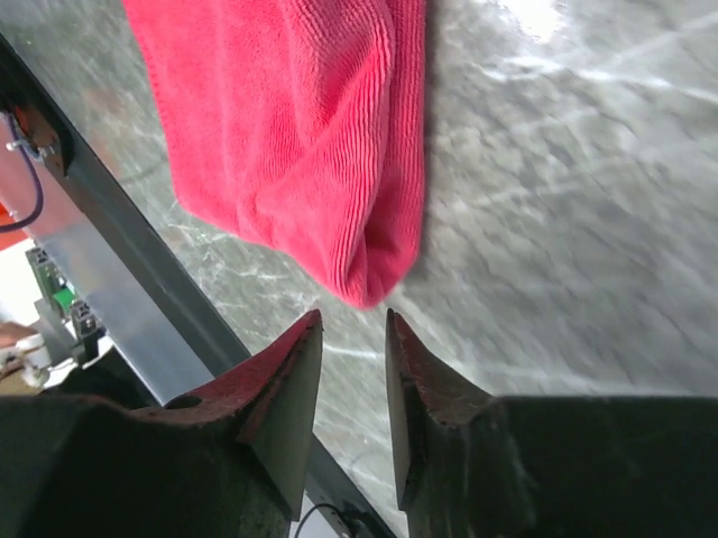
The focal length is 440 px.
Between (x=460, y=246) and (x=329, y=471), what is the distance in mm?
297

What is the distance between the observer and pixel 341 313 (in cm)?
23.9

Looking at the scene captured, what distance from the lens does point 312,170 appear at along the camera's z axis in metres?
0.150

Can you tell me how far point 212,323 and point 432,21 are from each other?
32.2 centimetres

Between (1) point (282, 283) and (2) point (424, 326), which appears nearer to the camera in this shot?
(2) point (424, 326)

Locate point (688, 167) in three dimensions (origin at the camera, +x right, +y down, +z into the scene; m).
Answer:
(0.077, -0.024, 0.105)

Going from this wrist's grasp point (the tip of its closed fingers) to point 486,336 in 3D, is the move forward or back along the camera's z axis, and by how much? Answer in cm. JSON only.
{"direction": "forward", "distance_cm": 2.9}

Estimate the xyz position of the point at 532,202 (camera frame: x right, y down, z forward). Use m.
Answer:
(0.051, -0.020, 0.135)

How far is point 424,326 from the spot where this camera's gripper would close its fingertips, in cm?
6.0

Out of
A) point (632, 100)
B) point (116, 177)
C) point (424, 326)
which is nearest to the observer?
point (632, 100)

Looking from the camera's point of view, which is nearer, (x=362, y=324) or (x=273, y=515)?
(x=273, y=515)

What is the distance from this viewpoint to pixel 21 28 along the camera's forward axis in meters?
0.328

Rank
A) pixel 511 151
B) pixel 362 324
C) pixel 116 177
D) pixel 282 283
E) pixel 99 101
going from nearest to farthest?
pixel 511 151 → pixel 362 324 → pixel 282 283 → pixel 99 101 → pixel 116 177

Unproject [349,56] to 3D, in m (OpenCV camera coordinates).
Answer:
(-0.005, -0.060, 0.126)

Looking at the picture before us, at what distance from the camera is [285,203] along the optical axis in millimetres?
171

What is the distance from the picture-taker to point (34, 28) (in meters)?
0.313

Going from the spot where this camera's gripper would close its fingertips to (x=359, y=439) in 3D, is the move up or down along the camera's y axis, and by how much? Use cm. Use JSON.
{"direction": "down", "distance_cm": 10.4}

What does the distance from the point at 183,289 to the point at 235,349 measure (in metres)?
0.070

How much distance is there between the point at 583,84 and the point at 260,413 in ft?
0.352

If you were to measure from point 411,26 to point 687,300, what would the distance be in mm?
108

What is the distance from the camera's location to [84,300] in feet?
2.518

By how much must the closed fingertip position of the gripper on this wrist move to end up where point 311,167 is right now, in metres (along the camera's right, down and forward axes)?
(-0.014, -0.052, 0.001)

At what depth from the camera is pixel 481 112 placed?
0.131m

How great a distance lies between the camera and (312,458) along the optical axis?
0.397 metres

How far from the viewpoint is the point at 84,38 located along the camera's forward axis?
27.1cm

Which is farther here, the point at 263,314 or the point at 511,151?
the point at 263,314

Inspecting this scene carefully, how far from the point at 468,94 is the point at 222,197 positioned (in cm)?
13.8
